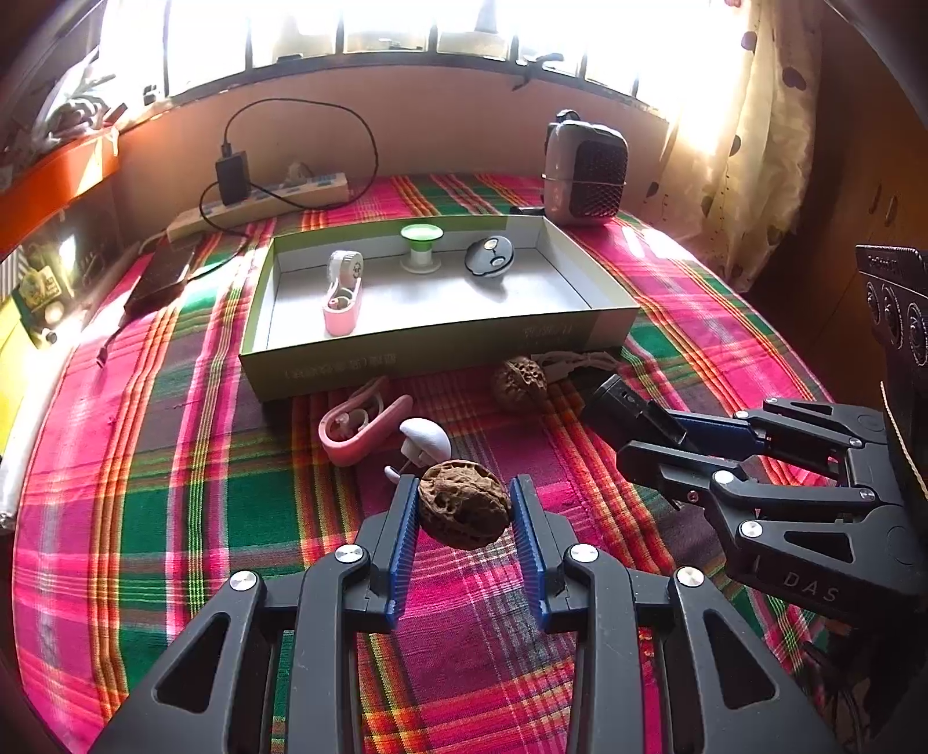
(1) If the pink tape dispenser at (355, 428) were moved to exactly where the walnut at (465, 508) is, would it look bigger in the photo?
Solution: yes
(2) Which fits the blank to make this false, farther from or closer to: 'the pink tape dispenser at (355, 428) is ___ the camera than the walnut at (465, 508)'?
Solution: closer to
